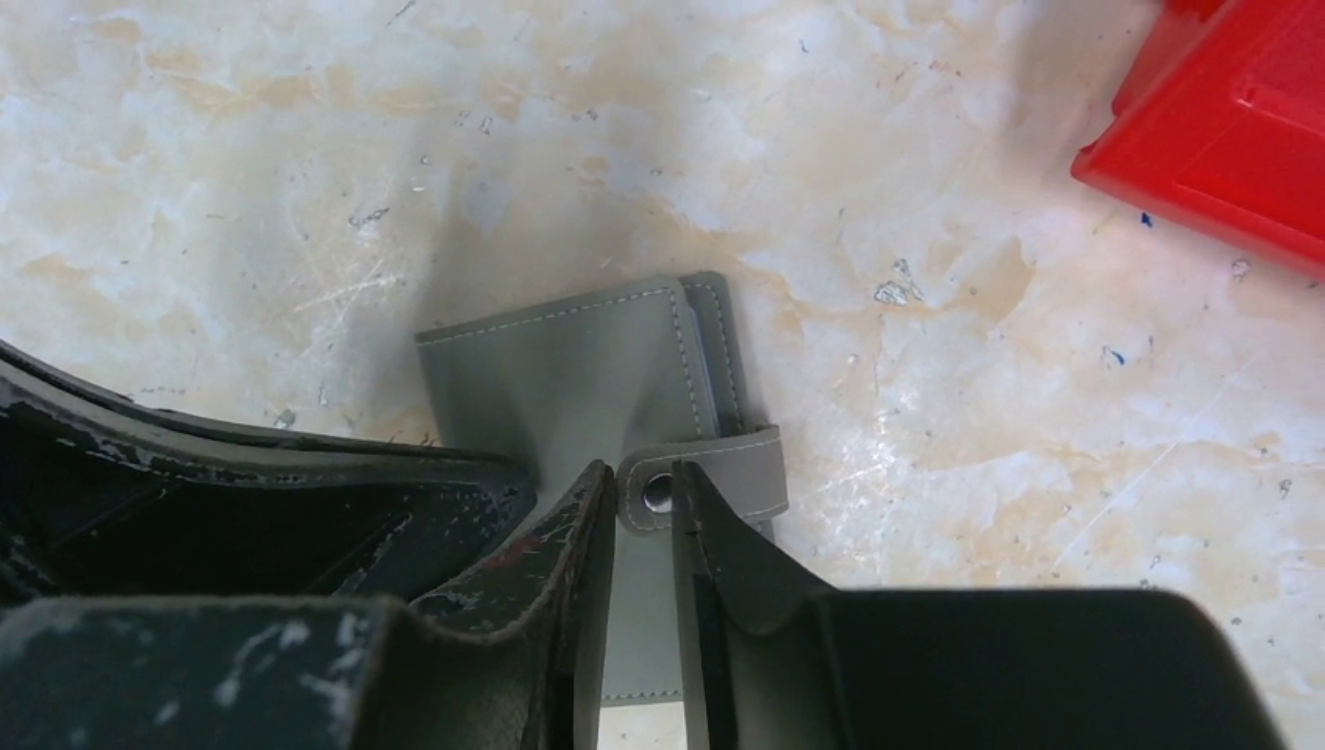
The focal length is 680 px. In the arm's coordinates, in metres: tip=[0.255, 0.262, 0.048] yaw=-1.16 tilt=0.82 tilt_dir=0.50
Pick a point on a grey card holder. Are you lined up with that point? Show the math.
Grey card holder: pixel (596, 375)
Spot straight below the gripper: (650, 463)
Error right in the image: about -0.014 m
Error up in the image: about 0.020 m
Image right, in the arm's axes = (cos(yaw), sin(yaw)) = (cos(-1.16), sin(-1.16)) = (0.399, -0.917)
Image up, in the arm's axes = (-sin(yaw), cos(yaw)) = (0.917, 0.399)
Move = error right * image right + error up * image up = -0.014 * (0.399, -0.917) + 0.020 * (0.917, 0.399) = (0.013, 0.021) m
New position = tip + move = (0.255, 0.262) + (0.013, 0.021) = (0.268, 0.283) m
Length of the move = sqrt(0.013^2 + 0.021^2) = 0.025 m
Lined up (within 0.02 m)? 0.025 >= 0.02, so no
